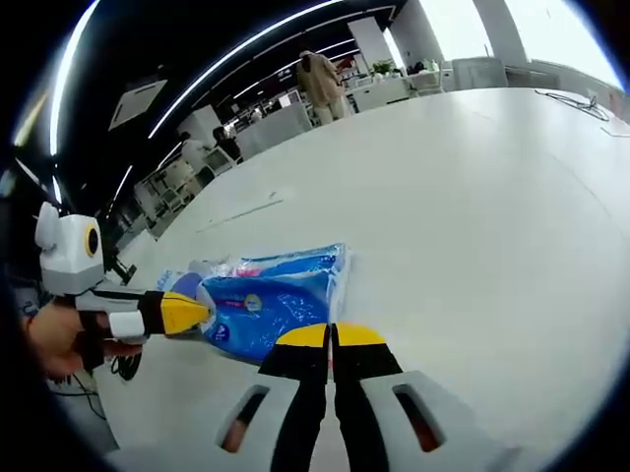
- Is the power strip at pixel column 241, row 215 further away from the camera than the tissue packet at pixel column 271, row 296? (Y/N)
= Y
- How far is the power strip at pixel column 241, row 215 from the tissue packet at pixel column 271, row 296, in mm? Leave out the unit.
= 277
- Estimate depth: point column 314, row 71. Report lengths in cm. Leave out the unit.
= 197
